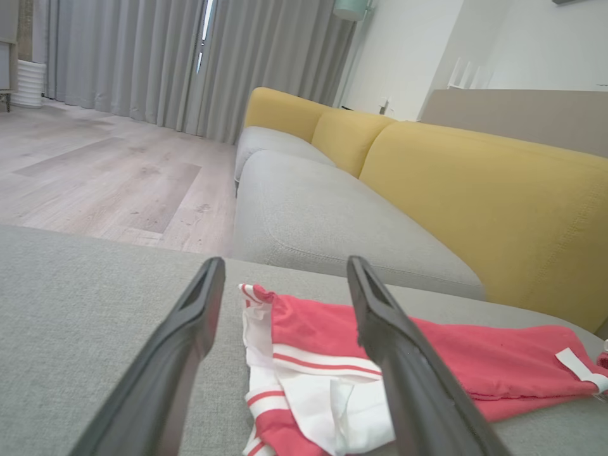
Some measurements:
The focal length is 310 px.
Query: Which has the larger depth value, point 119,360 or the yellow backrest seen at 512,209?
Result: the yellow backrest seen at 512,209
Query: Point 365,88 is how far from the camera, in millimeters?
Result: 2753 millimeters
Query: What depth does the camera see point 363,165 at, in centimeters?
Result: 168.5 centimeters
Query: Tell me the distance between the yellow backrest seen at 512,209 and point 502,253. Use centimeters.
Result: 11.3 centimeters
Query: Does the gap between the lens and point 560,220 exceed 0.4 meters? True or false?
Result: true
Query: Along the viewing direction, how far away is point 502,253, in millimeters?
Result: 774 millimeters
